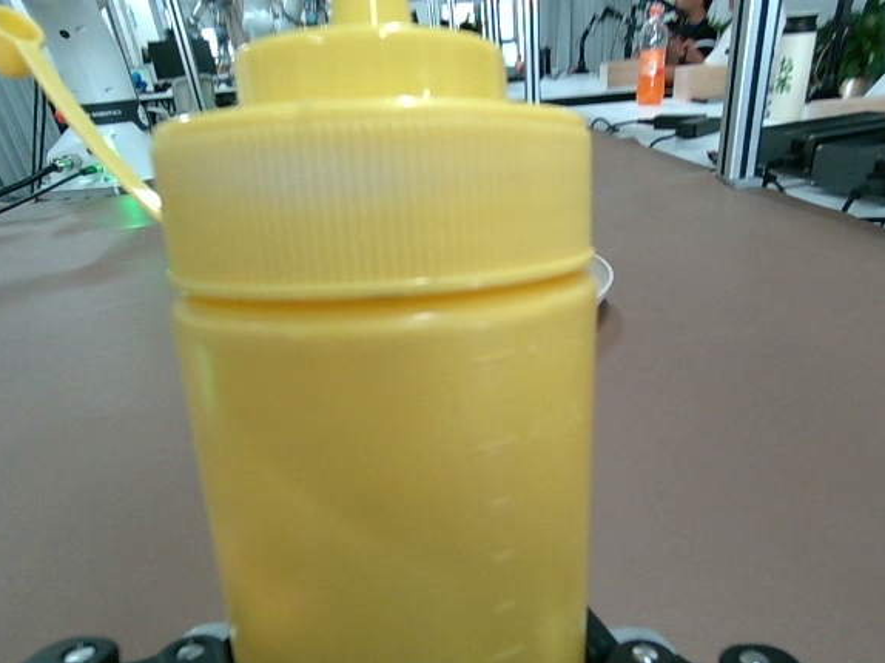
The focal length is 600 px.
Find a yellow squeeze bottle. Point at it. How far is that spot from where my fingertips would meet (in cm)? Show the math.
Where the fingertips would meet: pixel (442, 589), depth ~ 16.4 cm
Yellow squeeze bottle: pixel (376, 224), depth ~ 6.6 cm
Forward = object depth - fingertip depth = 6.6 - 16.4 = -9.8 cm
Right of the fingertips ~ -0.1 cm
Down from the fingertips ~ -7.6 cm
Straight-line distance = sqrt(forward**2 + right**2 + down**2) = sqrt((-9.8)**2 + (-0.1)**2 + (-7.6)**2) = 12.4 cm
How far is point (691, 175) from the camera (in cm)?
88.3
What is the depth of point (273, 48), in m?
0.070
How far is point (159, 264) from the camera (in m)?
0.680
